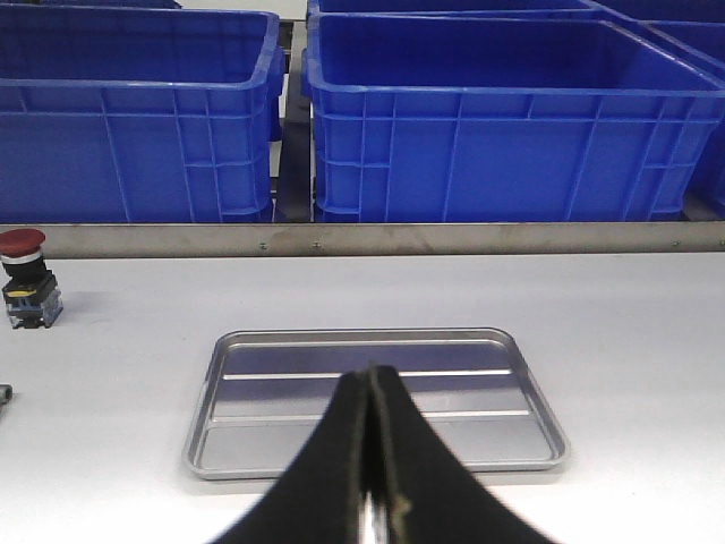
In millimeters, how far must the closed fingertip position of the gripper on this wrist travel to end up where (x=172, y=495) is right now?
253

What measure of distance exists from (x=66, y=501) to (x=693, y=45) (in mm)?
939

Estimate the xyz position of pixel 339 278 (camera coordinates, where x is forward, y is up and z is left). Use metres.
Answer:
(0.557, -0.019, 0.020)

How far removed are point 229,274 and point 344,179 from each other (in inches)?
5.96

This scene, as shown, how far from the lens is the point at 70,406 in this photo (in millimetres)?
385

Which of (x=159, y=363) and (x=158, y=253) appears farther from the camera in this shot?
(x=158, y=253)

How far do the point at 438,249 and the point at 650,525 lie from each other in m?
0.347

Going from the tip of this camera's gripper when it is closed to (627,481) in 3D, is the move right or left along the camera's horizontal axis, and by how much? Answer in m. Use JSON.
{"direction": "right", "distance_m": 0.159}

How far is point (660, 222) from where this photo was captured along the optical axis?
616 mm

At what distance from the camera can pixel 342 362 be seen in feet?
1.416

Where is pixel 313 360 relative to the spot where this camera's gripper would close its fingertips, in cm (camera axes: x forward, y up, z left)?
(31.6, -4.7, 3.8)

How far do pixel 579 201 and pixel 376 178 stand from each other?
0.728 ft

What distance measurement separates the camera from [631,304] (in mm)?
525

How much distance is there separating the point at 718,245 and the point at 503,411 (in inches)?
16.10

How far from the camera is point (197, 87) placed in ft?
1.655

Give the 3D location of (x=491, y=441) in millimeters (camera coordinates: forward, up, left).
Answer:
(362, -118, -85)

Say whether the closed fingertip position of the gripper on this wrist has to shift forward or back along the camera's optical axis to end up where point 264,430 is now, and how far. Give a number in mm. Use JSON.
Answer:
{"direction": "forward", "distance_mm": 249}

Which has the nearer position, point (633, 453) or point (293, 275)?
point (633, 453)

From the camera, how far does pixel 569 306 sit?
0.519 meters

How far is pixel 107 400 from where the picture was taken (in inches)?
15.37

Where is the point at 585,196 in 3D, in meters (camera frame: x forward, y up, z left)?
(0.600, 0.067, -0.242)

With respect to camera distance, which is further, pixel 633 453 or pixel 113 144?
pixel 113 144

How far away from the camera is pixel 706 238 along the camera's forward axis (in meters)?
0.628

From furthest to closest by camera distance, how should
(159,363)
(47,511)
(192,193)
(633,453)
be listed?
(192,193) > (159,363) > (633,453) > (47,511)

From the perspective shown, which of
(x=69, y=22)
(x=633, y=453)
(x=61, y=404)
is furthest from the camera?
(x=69, y=22)

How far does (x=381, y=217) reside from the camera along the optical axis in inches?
23.68

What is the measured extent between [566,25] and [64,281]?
0.723 m
